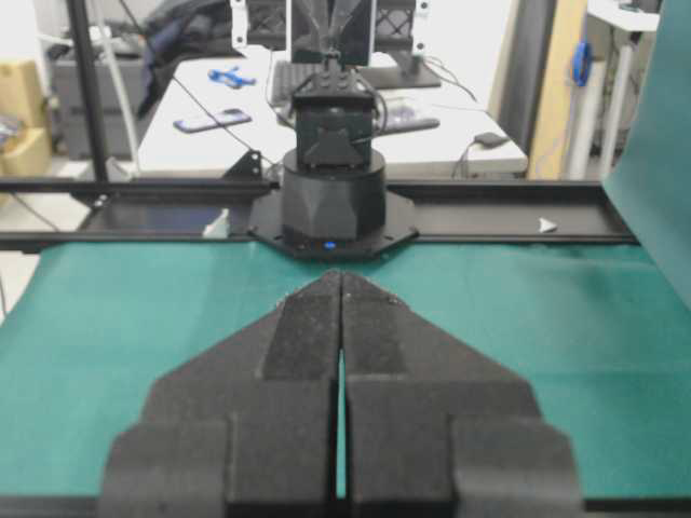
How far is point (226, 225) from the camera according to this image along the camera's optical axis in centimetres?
86.2

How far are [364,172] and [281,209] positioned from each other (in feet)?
0.382

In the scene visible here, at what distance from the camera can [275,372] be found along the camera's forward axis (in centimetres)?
9.8

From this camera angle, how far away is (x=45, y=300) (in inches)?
28.07

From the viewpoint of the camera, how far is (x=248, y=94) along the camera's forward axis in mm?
1442

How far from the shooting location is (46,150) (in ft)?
11.173

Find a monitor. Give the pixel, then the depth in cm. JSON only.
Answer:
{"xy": [329, 26], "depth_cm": 67.5}

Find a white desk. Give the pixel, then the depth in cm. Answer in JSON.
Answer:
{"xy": [194, 149], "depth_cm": 115.3}

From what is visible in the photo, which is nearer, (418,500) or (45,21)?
(418,500)

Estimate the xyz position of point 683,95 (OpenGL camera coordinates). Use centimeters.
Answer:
(33.5, 17.0, -68.5)

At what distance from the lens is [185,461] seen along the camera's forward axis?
7.9 cm

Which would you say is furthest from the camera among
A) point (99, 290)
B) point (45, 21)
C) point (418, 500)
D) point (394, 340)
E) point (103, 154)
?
point (45, 21)

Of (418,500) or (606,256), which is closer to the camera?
(418,500)

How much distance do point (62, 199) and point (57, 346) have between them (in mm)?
399

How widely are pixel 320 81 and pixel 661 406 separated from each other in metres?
0.446

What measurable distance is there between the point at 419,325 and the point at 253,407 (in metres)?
0.039

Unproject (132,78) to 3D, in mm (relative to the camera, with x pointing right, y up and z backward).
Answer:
(-819, 750, -2752)

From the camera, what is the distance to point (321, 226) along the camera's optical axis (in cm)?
78.9

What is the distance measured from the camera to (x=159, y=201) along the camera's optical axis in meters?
0.943
